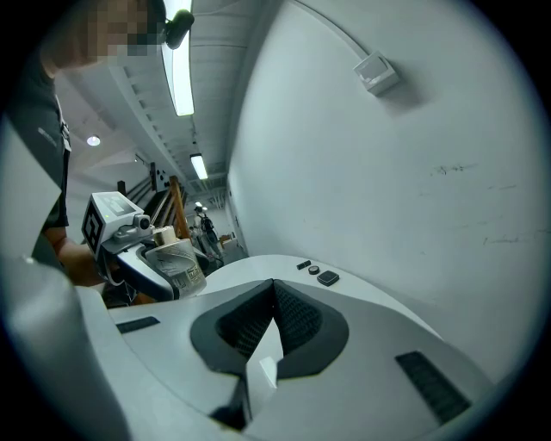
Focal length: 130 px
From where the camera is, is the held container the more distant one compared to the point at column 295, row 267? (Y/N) N
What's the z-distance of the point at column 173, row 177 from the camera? 232.0 cm
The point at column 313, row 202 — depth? 56.8 cm
